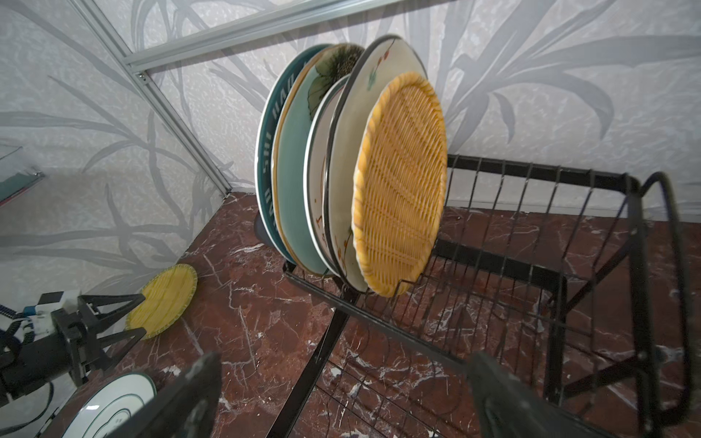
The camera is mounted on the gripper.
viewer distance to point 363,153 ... 15.2 cm
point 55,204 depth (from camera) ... 53.9 cm
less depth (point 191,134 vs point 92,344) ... point 92,344
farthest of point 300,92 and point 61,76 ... point 61,76
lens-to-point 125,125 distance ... 63.4 cm
